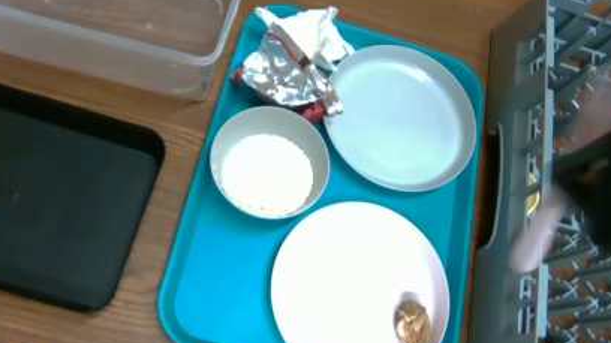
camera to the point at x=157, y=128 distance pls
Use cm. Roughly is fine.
52 cm
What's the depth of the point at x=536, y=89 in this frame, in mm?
547 mm
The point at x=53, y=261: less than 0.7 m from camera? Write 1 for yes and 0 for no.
1
